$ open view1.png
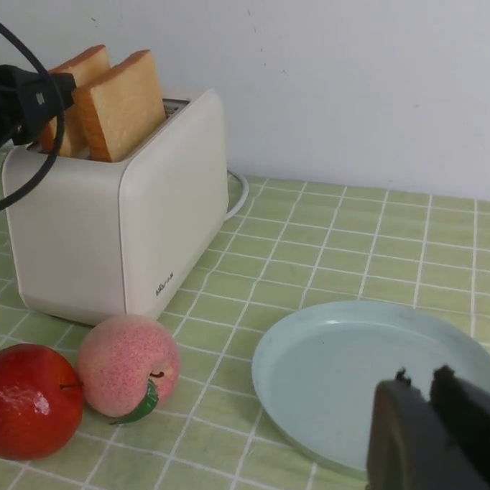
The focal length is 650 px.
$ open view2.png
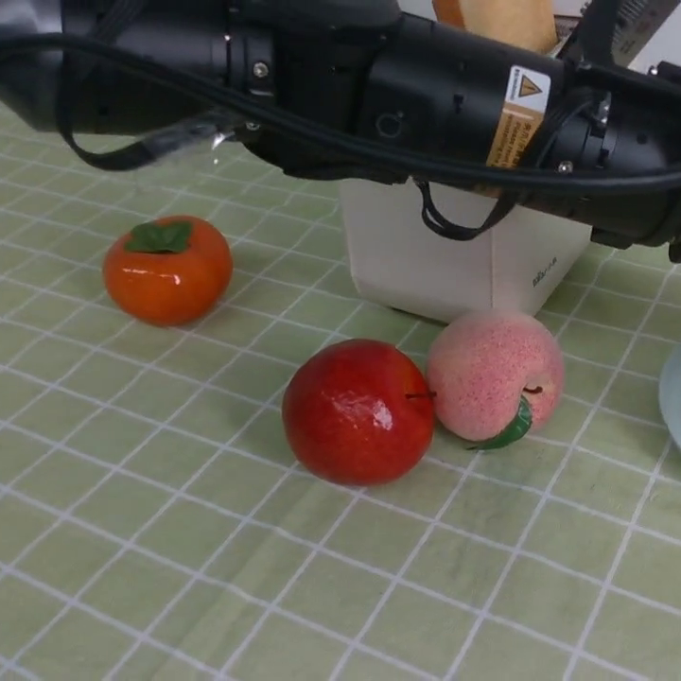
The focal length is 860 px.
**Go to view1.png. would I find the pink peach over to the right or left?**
Left.

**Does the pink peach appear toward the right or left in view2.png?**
Right.

